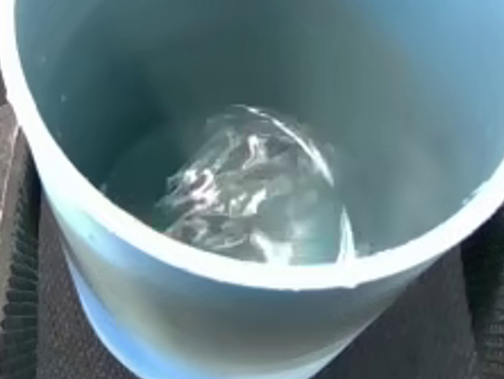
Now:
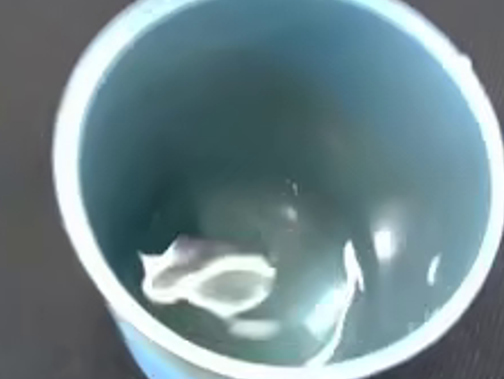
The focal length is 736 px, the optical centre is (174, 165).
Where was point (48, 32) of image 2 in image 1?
out of view
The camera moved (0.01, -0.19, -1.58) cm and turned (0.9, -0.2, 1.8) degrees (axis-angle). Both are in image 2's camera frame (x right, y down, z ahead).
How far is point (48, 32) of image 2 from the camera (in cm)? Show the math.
In image 1: out of view, so can't triangulate
Estimated depth ≈ 23.4 cm
